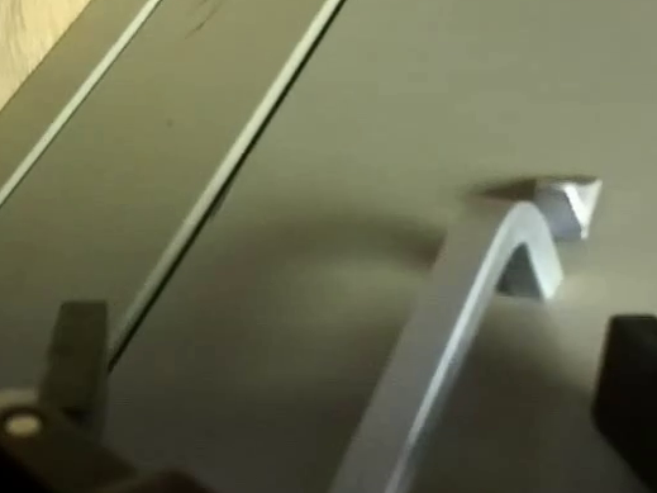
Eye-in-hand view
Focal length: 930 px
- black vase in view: no
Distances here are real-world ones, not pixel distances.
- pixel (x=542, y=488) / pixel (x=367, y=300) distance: 6.1 cm
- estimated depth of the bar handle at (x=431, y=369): 17.4 cm
